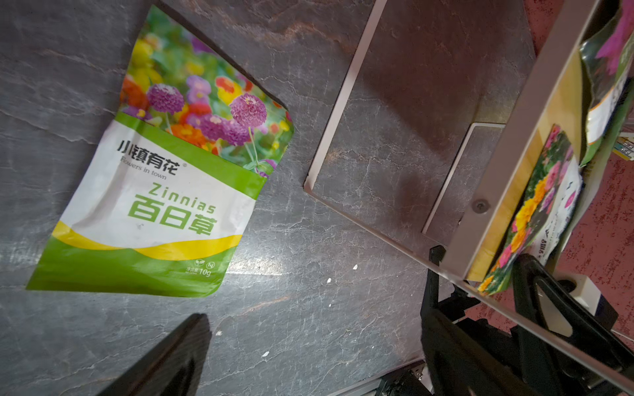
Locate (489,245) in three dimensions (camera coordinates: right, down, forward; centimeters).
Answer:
(9.3, 2.4, 11.9)

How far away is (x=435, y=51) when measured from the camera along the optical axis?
0.287 meters

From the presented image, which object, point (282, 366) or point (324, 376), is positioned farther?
point (324, 376)

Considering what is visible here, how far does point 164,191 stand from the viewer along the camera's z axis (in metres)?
0.161

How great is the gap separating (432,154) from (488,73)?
0.172 meters

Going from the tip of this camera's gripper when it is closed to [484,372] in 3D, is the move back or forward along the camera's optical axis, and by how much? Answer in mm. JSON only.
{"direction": "back", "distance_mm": 33}

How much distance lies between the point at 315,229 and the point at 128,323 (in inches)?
7.27

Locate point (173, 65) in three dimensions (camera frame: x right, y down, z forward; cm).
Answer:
(-9.1, -8.0, 14.5)

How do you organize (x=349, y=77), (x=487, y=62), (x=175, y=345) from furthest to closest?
(x=487, y=62), (x=349, y=77), (x=175, y=345)

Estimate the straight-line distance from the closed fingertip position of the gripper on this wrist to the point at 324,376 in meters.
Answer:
0.359

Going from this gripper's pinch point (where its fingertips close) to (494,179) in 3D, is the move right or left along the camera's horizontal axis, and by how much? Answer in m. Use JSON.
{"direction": "right", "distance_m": 0.091}

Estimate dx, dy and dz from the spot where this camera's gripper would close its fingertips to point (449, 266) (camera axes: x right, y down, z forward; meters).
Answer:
(0.071, -0.016, 0.023)

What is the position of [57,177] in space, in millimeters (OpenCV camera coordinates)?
(-158, -11, 137)

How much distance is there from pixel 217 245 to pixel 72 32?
0.504 ft

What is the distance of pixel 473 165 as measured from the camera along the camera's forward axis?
1.450 ft

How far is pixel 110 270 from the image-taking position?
0.159 meters

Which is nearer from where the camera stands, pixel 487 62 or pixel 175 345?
pixel 175 345

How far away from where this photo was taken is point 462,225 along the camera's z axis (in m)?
0.117

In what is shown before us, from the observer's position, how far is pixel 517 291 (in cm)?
15.3

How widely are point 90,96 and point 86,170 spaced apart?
43 mm

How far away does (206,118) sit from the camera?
6.45 inches

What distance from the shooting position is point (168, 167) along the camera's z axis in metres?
0.157

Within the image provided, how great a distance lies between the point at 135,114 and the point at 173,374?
0.459 feet

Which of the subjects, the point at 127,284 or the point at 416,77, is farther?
the point at 416,77

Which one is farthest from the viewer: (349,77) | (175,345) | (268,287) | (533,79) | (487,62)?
(487,62)

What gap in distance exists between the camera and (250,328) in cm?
25.5

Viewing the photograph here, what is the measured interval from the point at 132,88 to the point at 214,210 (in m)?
0.091
